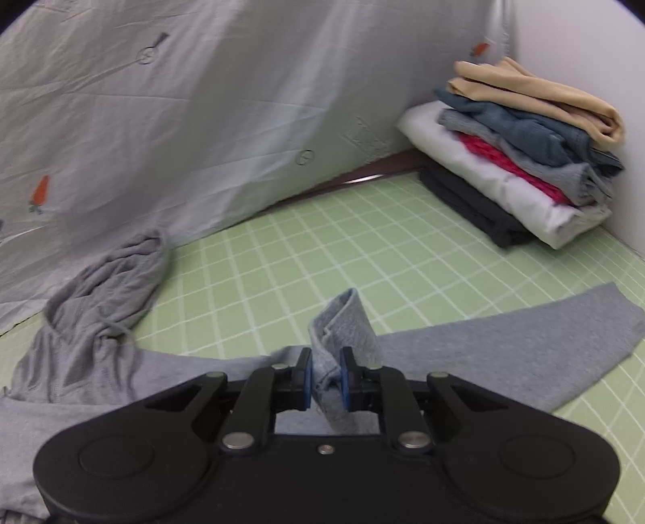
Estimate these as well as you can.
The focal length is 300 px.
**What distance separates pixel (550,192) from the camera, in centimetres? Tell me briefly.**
That's 26.8 centimeters.

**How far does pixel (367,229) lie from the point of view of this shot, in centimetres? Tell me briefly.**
I'd say 40.5 centimeters.

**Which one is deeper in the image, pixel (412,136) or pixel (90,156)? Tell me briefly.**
Pixel (412,136) is further away.

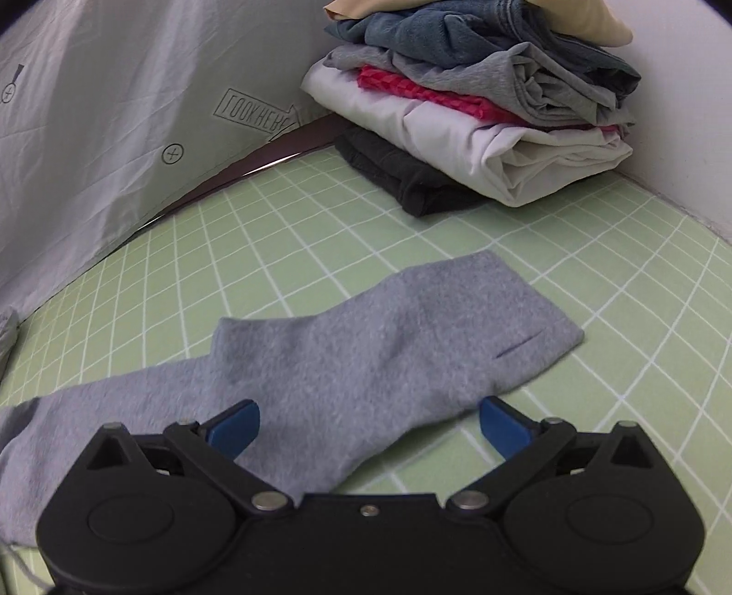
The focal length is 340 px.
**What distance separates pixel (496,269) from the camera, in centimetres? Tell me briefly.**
That's 20.9 centimeters.

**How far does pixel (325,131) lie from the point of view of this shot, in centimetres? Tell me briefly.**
I'd say 46.2 centimeters.

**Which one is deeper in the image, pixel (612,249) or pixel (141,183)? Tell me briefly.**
Pixel (141,183) is further away.

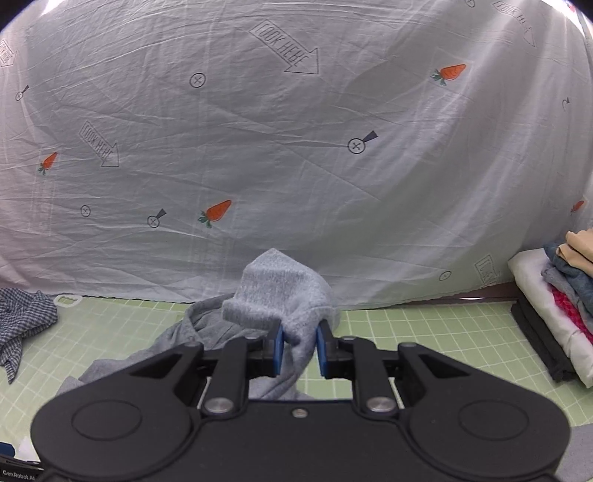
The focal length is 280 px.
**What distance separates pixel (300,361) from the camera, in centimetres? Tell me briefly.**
That's 13.2 centimeters.

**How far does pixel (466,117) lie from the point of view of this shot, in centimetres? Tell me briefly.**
I'd say 36.5 centimeters.

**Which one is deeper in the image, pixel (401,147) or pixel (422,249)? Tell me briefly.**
Pixel (422,249) is further away.

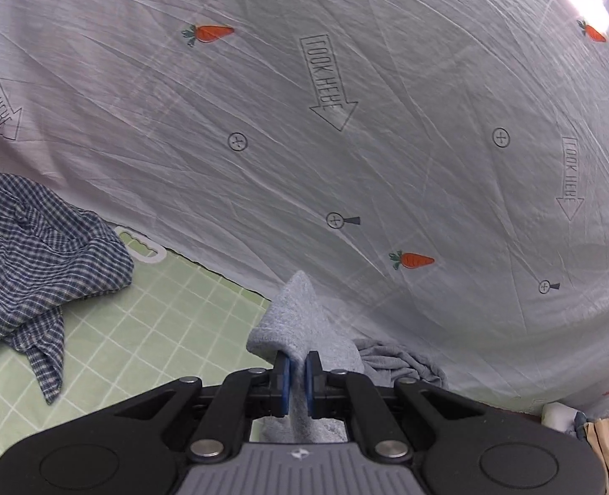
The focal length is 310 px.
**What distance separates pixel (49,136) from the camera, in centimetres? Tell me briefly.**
That's 33.5 centimeters.

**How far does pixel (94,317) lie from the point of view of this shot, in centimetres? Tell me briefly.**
I'd say 29.8 centimeters.

